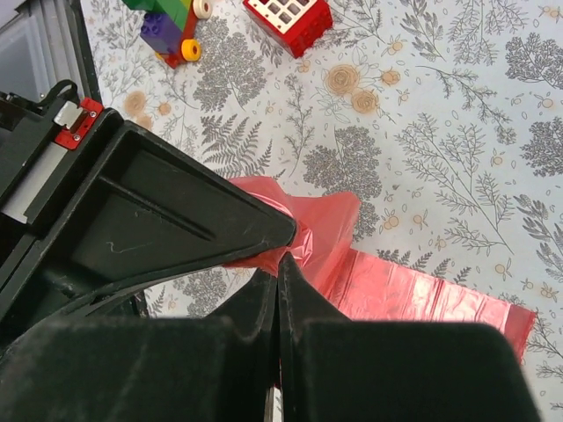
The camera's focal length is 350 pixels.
1. Please report the distance between the lens and the point at (149,146).
a: 1.9 cm
b: 3.6 cm
c: 13.6 cm
d: 7.0 cm
c
2. I'm trying to figure out if the point at (139,87) or the point at (102,288) is closer to the camera. Which?
a: the point at (139,87)
b: the point at (102,288)
b
3. Is the point at (98,286) in front of the point at (281,152), as seen from the camera?
a: Yes
b: No
a
4. Quick sanity check: the point at (285,242) more than 7.8 cm out from the camera?
a: Yes
b: No
a
5. How far does the point at (98,269) lie from the point of view of this shot?
a: 5.0 cm
b: 8.1 cm
c: 13.2 cm
d: 21.5 cm
c
